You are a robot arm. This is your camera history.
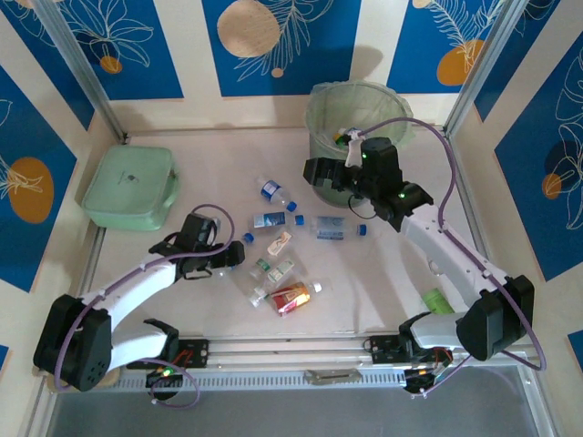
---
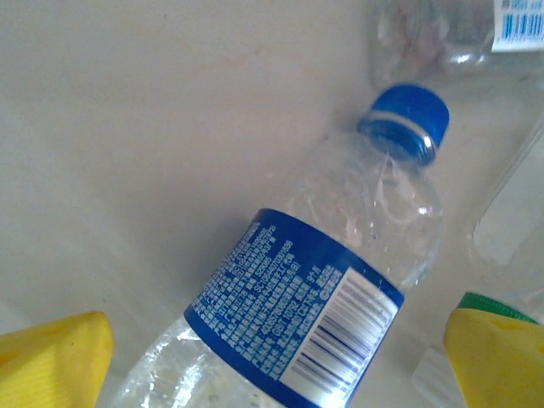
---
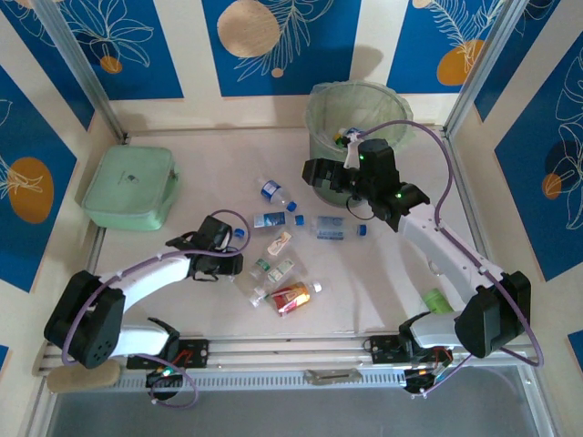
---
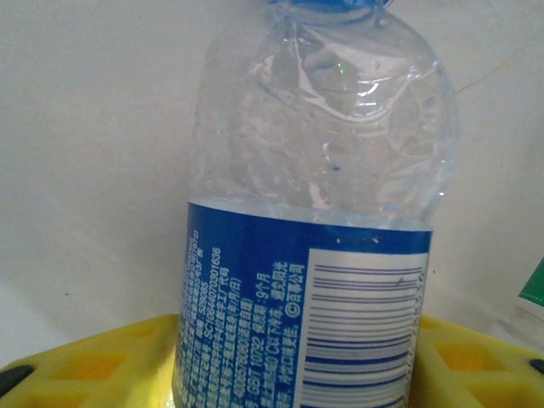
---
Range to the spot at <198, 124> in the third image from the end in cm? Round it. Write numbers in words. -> thirteen centimetres
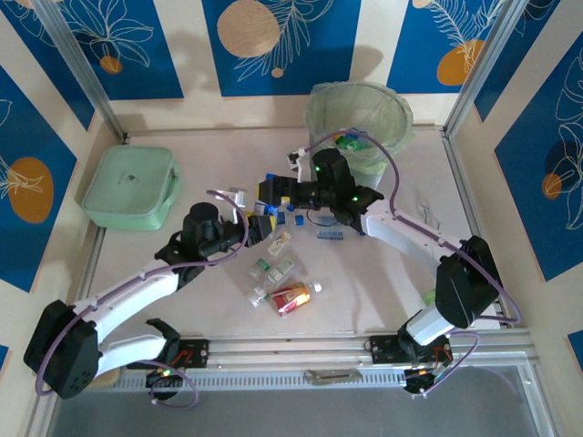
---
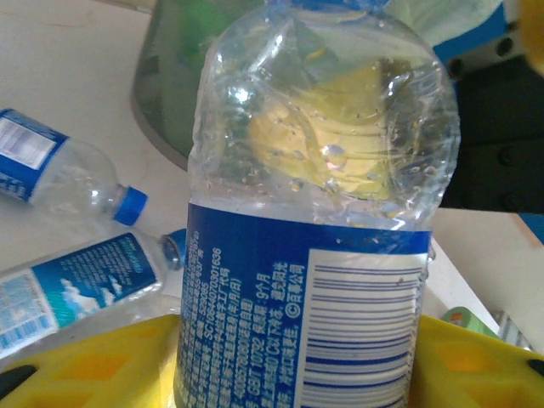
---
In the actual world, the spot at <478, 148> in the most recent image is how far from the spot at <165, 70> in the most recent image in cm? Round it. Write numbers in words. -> twenty-nine centimetres
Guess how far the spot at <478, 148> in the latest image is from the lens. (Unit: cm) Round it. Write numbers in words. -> twelve centimetres
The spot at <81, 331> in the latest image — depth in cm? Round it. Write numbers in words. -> twenty-one centimetres
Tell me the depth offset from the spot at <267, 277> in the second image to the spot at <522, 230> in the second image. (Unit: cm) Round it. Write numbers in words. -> nine centimetres
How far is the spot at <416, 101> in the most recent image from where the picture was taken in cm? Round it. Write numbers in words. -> seven centimetres
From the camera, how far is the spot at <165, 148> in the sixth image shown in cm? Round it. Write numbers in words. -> thirty-six centimetres
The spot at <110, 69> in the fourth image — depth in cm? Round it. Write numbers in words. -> ten centimetres
